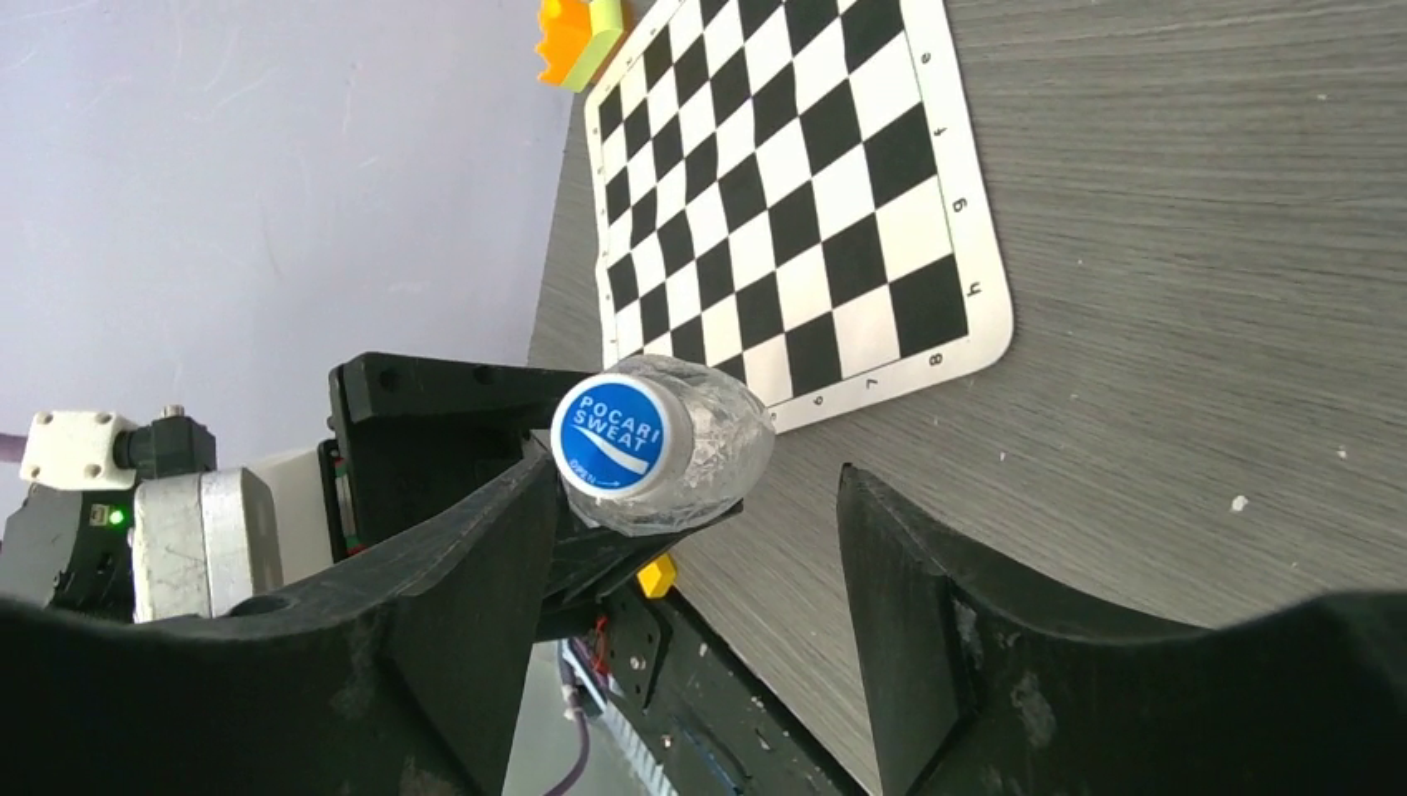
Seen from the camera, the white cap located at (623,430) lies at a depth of 16.3 centimeters.
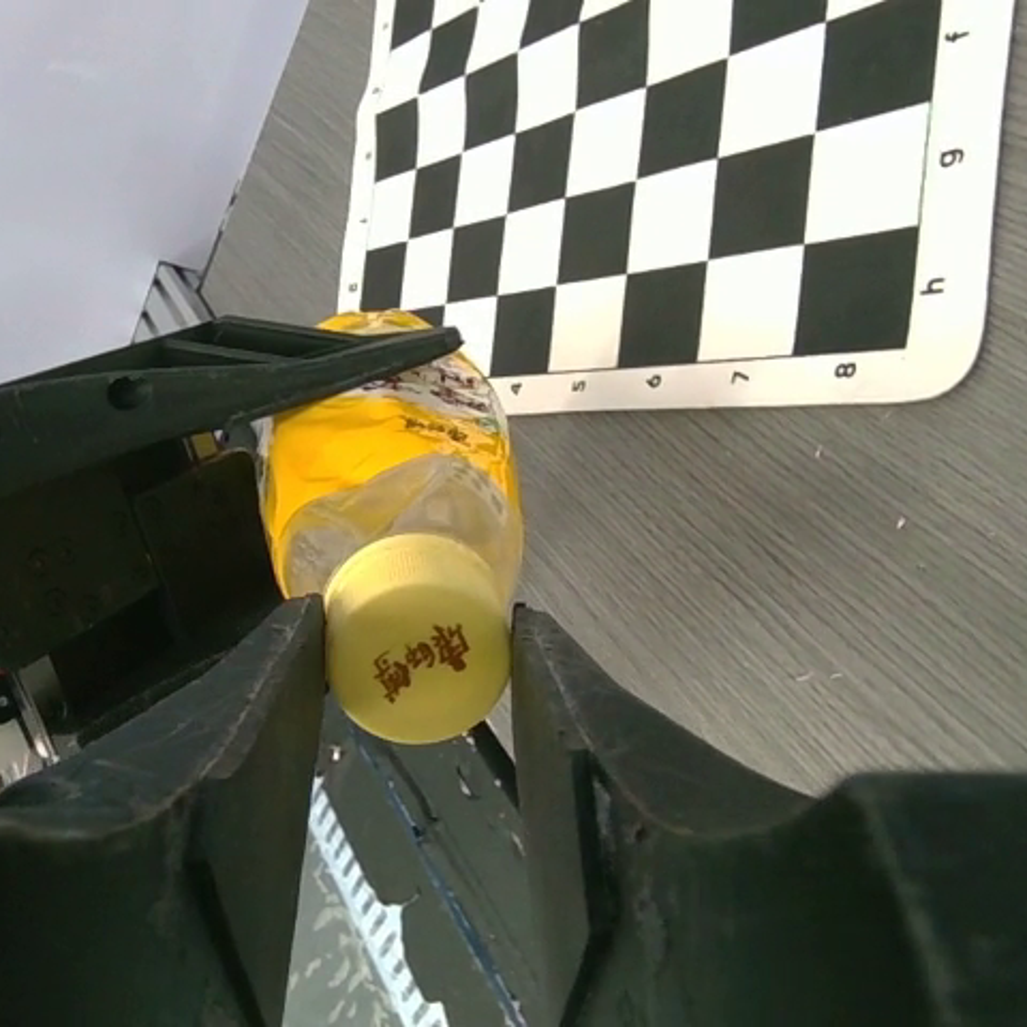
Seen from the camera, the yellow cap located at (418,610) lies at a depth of 14.0 centimeters.
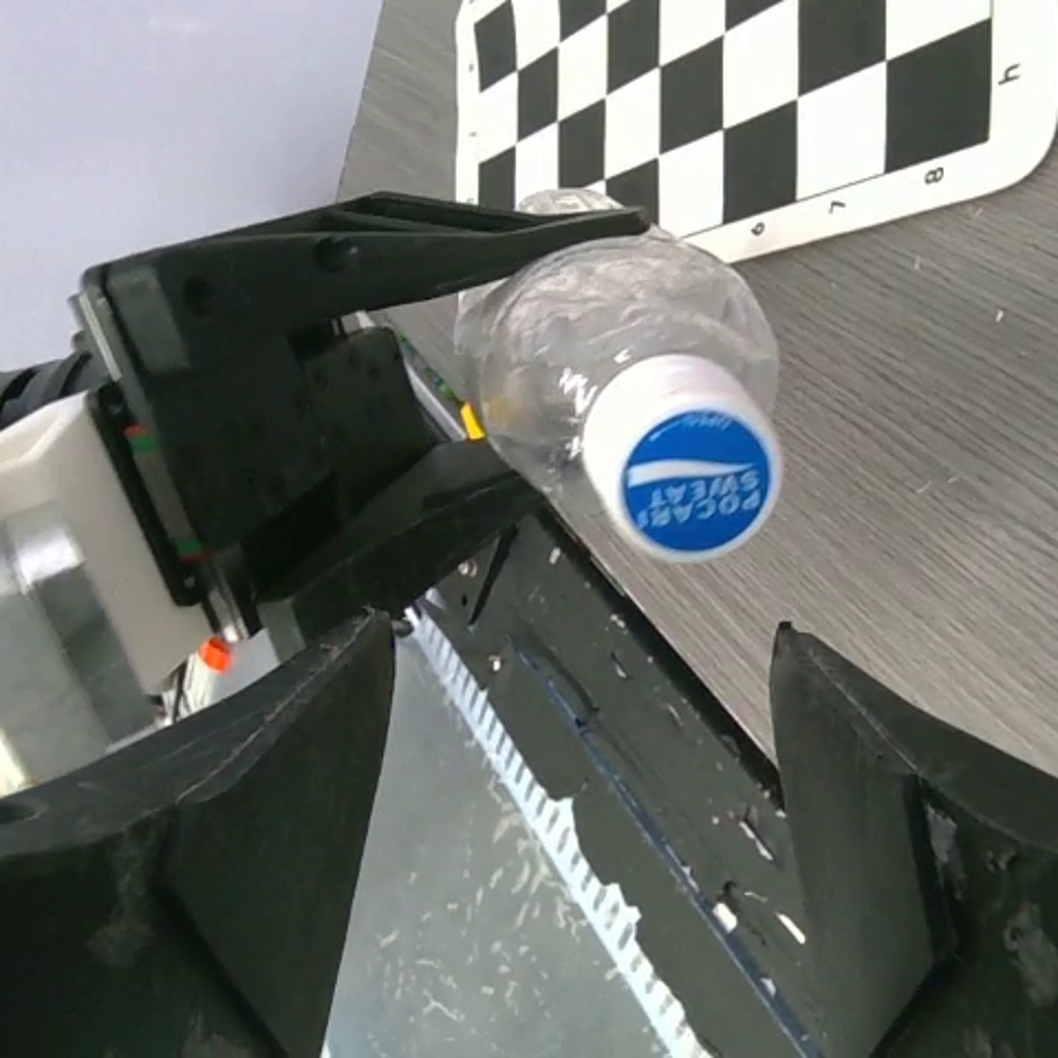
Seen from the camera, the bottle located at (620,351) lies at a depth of 17.8 centimeters.
